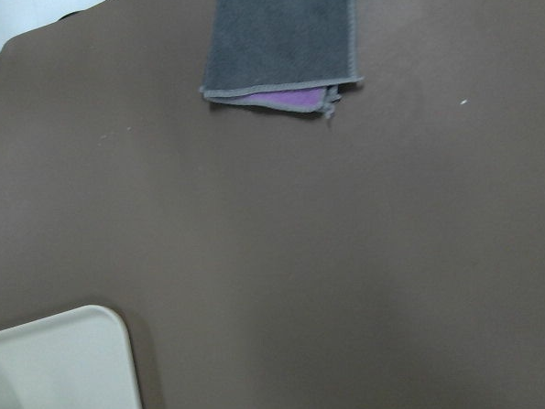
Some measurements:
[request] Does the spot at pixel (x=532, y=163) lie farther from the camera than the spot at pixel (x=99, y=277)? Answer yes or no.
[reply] No
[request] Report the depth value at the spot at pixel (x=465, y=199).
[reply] 31.1cm
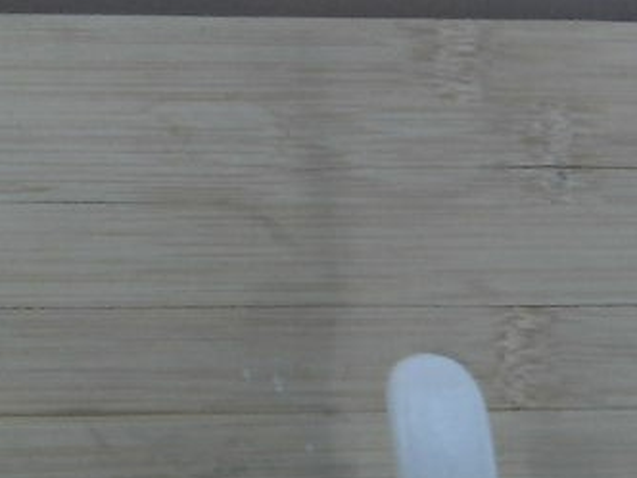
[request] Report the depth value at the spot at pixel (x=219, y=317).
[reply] 19.5cm
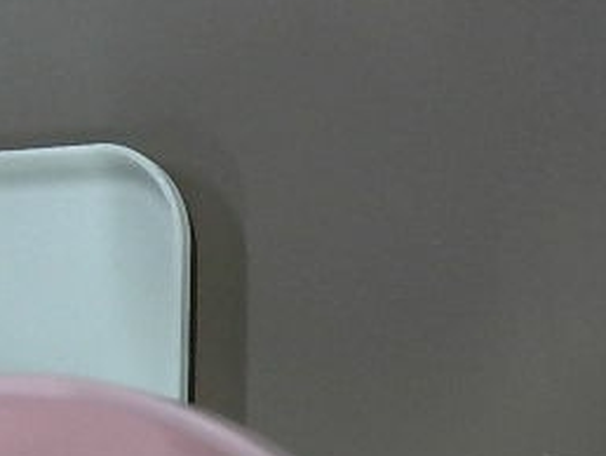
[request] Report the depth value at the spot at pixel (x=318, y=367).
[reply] 35.1cm
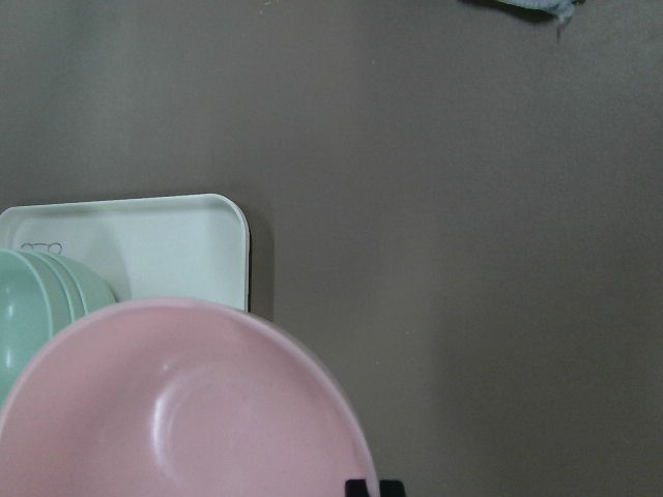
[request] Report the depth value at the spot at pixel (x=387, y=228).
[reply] 32.6cm
